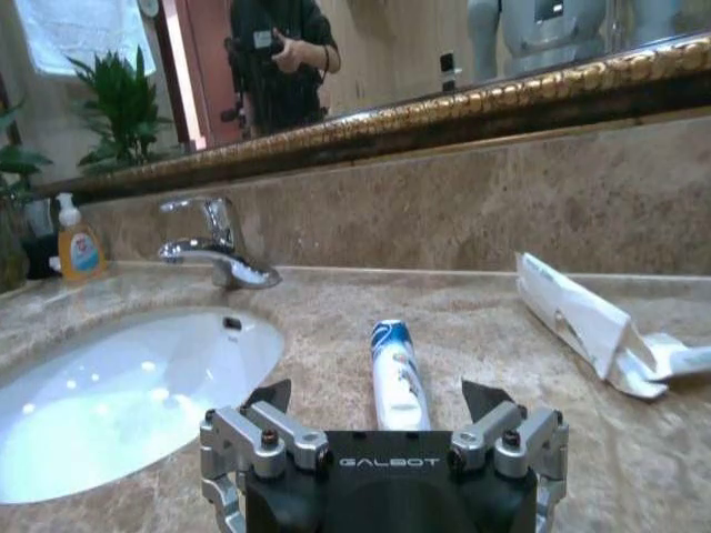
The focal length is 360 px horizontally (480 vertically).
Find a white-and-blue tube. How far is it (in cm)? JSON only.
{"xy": [399, 371], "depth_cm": 25.3}
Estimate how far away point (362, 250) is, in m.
0.569
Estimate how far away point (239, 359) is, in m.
0.434
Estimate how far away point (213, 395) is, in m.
0.389
